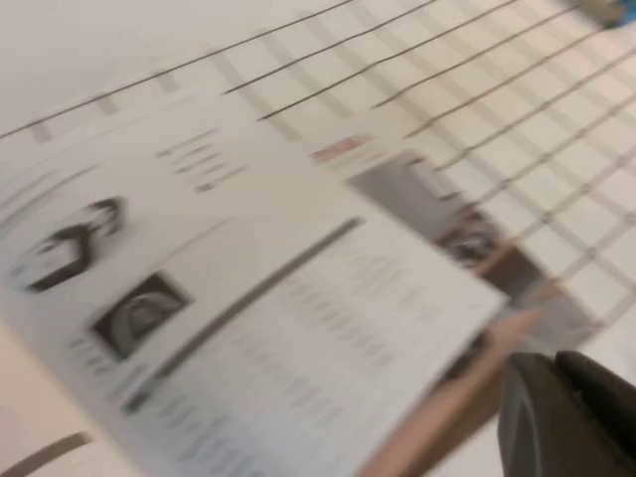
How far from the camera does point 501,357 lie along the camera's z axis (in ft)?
1.103

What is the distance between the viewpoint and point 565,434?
0.266 ft

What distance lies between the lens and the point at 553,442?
0.261 ft

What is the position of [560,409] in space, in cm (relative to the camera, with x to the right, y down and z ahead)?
(3.6, 2.4, 8.7)

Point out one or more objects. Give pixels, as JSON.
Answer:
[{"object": "book", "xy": [259, 299]}]

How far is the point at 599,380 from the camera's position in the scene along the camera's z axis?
0.098 m

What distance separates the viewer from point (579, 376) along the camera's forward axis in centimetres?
9.9

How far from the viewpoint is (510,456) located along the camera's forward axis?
0.107m

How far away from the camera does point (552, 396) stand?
9.2 centimetres

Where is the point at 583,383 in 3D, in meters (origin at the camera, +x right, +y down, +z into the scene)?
(0.043, 0.022, 0.096)

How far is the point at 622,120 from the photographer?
19.02 inches
